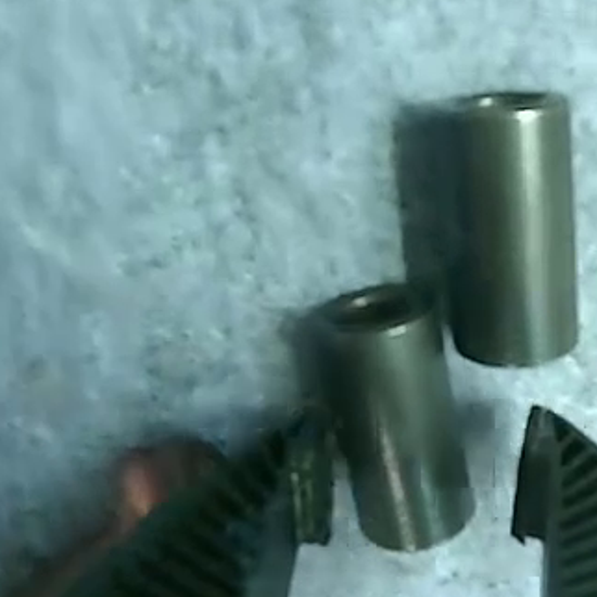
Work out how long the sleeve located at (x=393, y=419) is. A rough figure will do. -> It comes to about 4 cm.
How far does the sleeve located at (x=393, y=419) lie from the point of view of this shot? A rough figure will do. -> About 11 cm.
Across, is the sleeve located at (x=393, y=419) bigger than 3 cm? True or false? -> false
